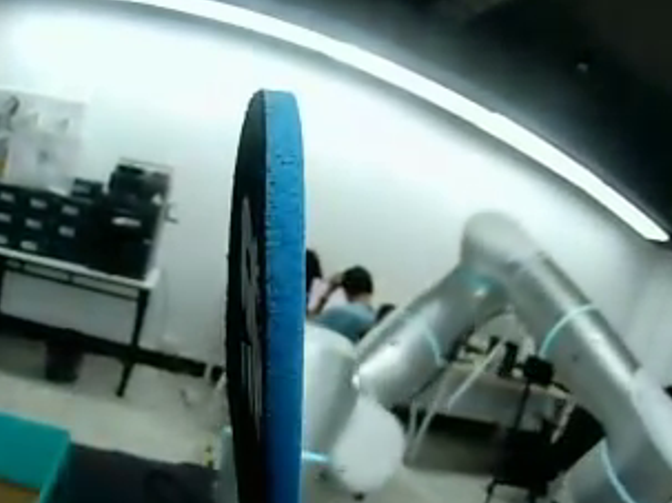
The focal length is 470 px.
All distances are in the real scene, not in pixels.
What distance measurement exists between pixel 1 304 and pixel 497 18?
4.14 metres

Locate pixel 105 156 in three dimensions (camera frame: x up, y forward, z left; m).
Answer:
(0.691, 2.819, 1.499)

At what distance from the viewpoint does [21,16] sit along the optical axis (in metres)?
2.54

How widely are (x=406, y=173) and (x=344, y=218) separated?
1.926 ft

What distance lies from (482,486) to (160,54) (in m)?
3.75

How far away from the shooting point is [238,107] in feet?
9.99

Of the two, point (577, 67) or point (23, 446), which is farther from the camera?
point (577, 67)

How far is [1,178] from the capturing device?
2.33 metres

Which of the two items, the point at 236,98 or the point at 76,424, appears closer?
the point at 76,424

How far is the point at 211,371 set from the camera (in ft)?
10.55

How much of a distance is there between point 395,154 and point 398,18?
39.70 inches

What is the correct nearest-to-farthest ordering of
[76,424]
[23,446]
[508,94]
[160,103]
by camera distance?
[23,446] → [76,424] → [160,103] → [508,94]

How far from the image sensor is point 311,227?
3.29m

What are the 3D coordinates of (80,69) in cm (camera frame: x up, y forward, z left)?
(133.4, 271.3, 167.6)

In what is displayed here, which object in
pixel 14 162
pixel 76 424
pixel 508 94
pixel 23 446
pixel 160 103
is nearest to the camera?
pixel 23 446

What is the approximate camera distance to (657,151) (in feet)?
11.88

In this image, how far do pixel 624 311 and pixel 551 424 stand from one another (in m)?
1.83

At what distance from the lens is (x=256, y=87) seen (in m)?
3.07

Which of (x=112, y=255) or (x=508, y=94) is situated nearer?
(x=112, y=255)

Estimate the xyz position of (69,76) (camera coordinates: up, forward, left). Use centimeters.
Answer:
(129.3, 269.4, 175.2)

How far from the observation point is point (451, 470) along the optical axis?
305.1cm

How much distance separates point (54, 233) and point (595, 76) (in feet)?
13.40

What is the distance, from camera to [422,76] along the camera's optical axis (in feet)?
9.28
